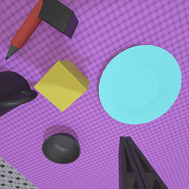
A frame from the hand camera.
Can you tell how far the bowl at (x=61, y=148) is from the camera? Around 263mm.
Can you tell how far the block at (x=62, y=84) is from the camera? Around 150mm.
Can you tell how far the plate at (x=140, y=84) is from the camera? Around 201mm.
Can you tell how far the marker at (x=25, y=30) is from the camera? Around 165mm.
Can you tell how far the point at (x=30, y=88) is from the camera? Around 213mm.
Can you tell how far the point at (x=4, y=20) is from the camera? Around 175mm.
